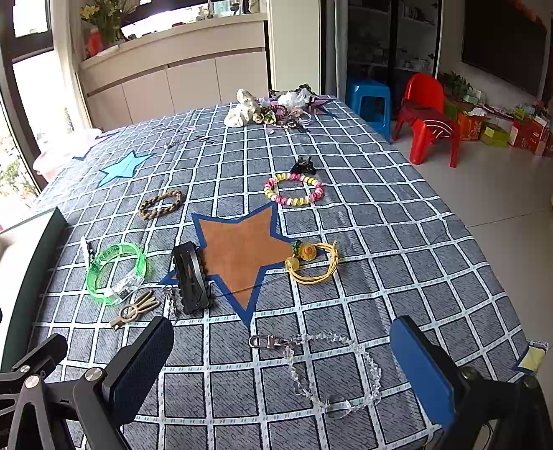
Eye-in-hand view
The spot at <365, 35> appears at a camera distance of 1.367 m.
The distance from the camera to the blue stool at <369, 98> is 1.438 m.
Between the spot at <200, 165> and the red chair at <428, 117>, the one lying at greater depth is the red chair at <428, 117>.
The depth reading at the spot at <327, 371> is 0.166 m.
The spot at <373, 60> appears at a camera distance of 1.497 m.
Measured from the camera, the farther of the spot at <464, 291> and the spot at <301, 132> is the spot at <301, 132>.
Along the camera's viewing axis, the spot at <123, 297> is 0.218 m out.
